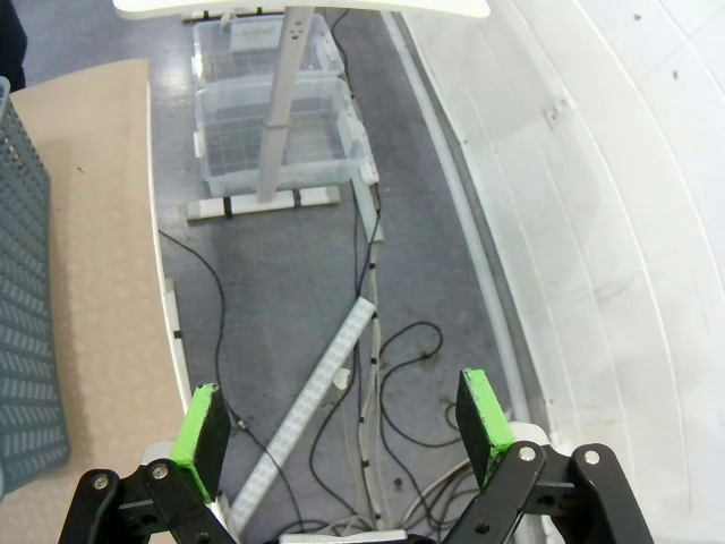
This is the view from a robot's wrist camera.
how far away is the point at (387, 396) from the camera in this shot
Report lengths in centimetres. Roughly 122.0 cm.
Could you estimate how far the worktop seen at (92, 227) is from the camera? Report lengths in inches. Roughly 12.2 in.
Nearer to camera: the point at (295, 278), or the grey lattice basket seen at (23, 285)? The grey lattice basket seen at (23, 285).
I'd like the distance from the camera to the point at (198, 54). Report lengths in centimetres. Roughly 130.5 cm.
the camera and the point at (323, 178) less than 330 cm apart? Yep.
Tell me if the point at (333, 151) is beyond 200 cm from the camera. Nope.
